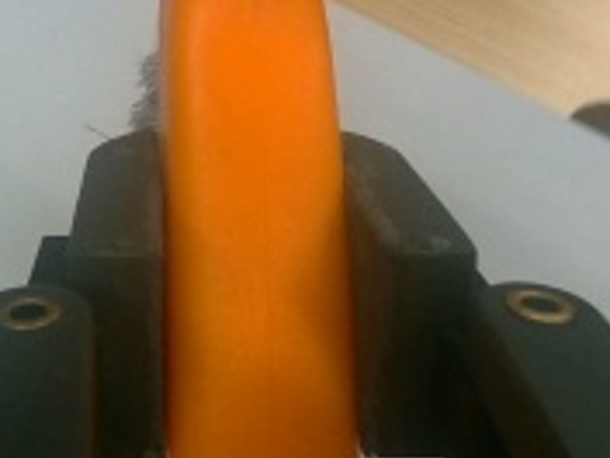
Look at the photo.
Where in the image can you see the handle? (254, 12)
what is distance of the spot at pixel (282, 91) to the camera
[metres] 0.078
